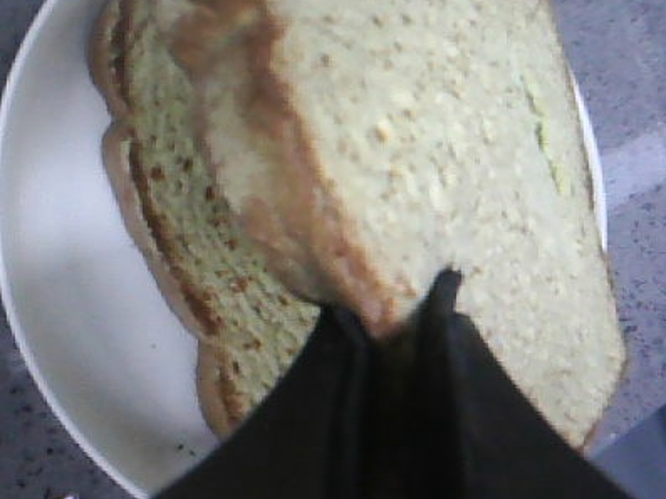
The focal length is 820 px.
Operator: distance from camera to the point at column 562, row 2 in centimetres? No need to be exact. Say it as you would aloud.
Robot: Twenty-nine centimetres
Operator: how far the point at column 118, row 246 from the point at column 12, row 0
Measure in centimetres. No need to be exact. Say it as you would aloud.
Robot: Seven centimetres
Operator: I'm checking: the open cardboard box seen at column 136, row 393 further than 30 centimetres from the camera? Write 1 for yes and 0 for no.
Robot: No open cardboard box in this image
